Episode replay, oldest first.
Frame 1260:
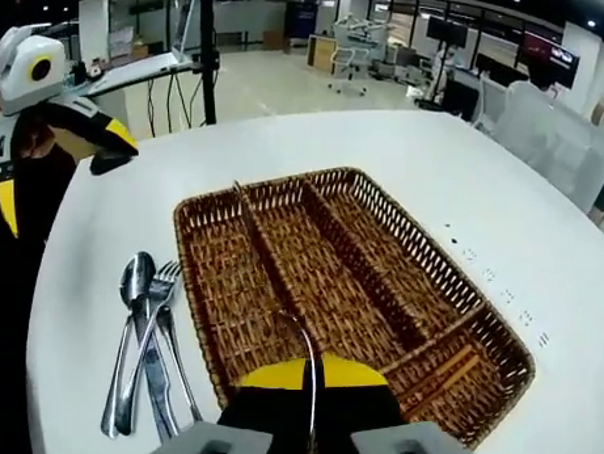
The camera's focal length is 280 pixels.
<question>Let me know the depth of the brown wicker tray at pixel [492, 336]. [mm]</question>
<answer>~220 millimetres.</answer>
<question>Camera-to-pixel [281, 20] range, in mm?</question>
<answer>~5088 millimetres.</answer>
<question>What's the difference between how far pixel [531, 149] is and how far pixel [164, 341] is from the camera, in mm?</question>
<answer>~461 millimetres.</answer>
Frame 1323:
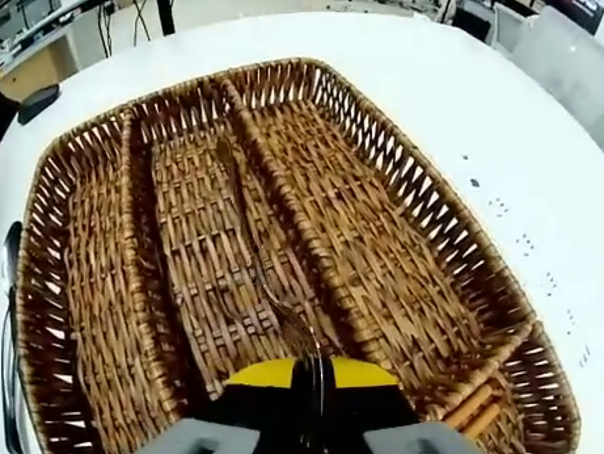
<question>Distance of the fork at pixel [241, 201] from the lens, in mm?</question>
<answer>~182 millimetres.</answer>
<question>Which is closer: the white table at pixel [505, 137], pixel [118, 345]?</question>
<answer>Pixel [118, 345].</answer>
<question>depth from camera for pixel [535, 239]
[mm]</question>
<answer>~184 millimetres.</answer>
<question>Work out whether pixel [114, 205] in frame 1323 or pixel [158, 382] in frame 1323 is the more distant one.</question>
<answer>Pixel [114, 205] in frame 1323.</answer>
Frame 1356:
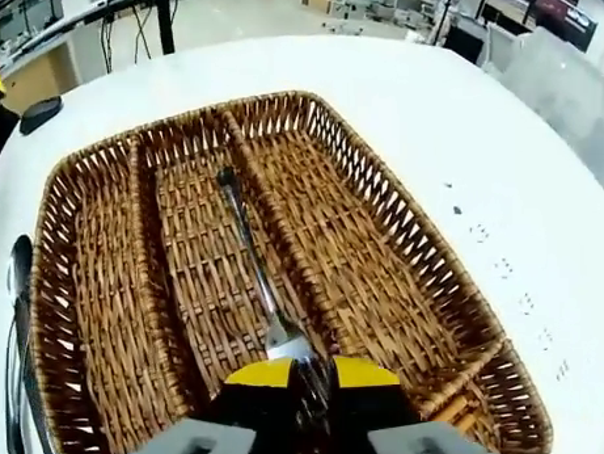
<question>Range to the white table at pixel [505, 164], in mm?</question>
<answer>~306 millimetres.</answer>
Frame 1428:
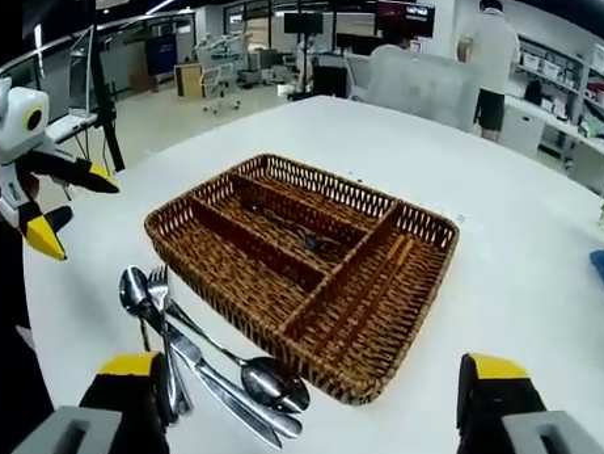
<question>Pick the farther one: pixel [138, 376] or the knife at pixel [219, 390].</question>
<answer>The knife at pixel [219, 390].</answer>
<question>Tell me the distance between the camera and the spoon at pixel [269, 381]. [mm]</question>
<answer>~225 millimetres.</answer>
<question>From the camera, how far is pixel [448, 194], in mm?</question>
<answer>~506 millimetres.</answer>
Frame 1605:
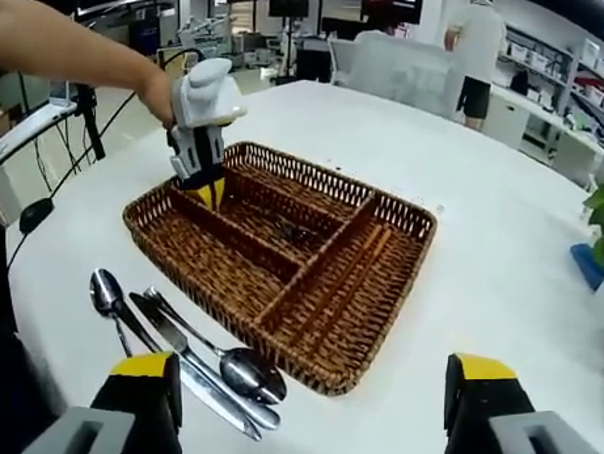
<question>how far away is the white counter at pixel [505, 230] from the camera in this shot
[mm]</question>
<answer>~419 millimetres.</answer>
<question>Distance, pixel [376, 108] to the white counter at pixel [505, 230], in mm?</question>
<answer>~596 millimetres.</answer>
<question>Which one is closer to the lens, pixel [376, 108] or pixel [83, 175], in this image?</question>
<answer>Pixel [83, 175].</answer>
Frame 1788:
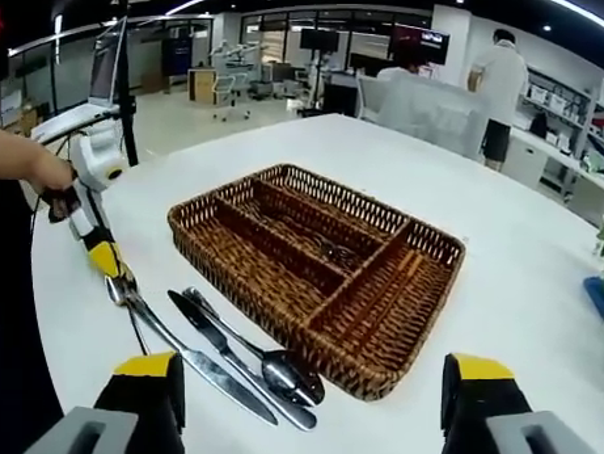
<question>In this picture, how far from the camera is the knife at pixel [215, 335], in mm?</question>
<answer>~271 millimetres.</answer>
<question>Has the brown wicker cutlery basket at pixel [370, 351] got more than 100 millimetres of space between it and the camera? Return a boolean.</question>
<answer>True</answer>
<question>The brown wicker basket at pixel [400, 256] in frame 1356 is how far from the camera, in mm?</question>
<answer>~195 millimetres.</answer>
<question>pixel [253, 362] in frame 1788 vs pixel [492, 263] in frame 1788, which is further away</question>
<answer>Pixel [492, 263] in frame 1788.</answer>
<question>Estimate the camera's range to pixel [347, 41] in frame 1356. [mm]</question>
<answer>~504 millimetres.</answer>
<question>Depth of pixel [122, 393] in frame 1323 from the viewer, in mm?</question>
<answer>~112 millimetres.</answer>
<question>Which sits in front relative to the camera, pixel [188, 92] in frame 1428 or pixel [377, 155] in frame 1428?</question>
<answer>Pixel [377, 155] in frame 1428.</answer>
